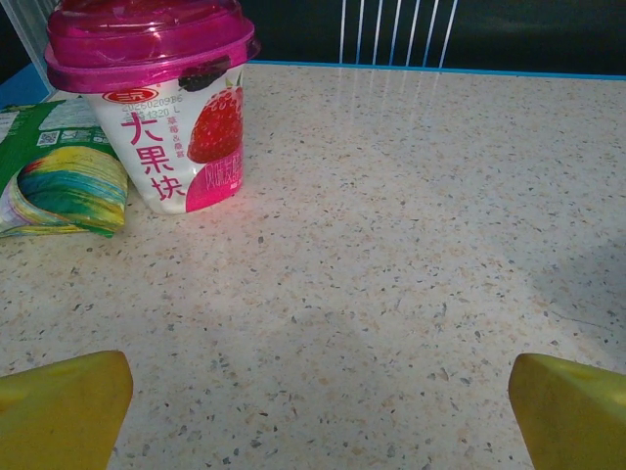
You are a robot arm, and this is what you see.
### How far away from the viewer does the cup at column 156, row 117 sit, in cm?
about 18.2 cm

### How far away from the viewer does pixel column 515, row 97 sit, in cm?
about 35.3 cm

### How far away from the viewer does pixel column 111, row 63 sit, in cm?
about 15.9 cm

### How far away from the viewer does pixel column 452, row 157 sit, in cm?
about 28.5 cm

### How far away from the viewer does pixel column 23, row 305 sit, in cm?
about 19.4 cm

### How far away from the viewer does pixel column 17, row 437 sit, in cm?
about 6.1 cm

